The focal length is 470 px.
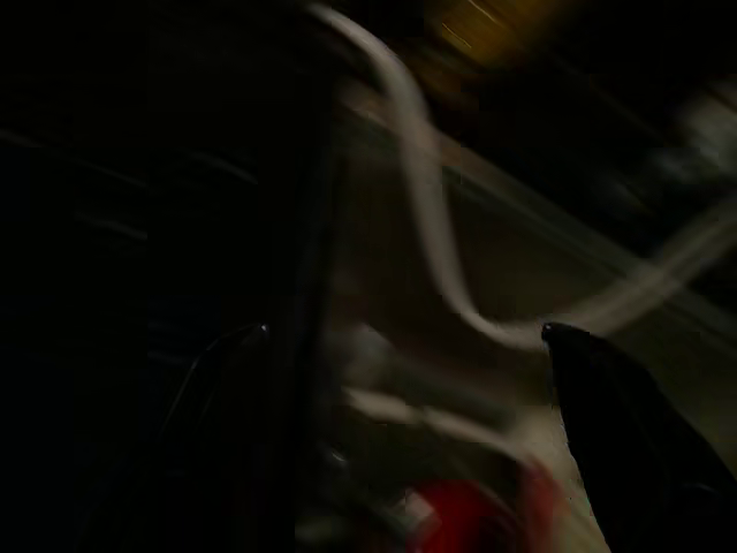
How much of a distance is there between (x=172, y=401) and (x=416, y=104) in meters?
0.28

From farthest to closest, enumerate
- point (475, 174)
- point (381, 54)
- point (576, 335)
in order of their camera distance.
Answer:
point (475, 174), point (381, 54), point (576, 335)

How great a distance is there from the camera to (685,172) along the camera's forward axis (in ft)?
1.23

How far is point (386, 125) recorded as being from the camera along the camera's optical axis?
0.30 meters

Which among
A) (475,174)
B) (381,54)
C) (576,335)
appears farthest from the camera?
(475,174)

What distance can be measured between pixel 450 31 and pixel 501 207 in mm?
131

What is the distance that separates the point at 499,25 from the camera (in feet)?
0.99

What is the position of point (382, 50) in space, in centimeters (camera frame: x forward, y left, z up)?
(28.5, -1.0, 13.2)

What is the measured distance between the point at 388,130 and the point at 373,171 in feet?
0.09

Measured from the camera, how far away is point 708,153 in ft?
1.22

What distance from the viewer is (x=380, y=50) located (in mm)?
284

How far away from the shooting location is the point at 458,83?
319 millimetres

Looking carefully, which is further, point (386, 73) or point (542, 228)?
point (542, 228)

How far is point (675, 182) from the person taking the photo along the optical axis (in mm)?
377

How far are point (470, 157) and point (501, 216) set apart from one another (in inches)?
2.08

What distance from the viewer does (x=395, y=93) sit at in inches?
11.75

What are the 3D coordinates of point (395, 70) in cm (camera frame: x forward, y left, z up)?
(29.4, -1.8, 12.3)

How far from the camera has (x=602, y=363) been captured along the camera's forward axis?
8.4 cm

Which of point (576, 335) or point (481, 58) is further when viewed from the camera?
point (481, 58)

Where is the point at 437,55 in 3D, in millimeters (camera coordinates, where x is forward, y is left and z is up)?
(298, -45, 135)

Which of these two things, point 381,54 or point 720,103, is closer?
point 381,54

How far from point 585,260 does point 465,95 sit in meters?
0.17

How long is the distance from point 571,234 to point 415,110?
6.63 inches
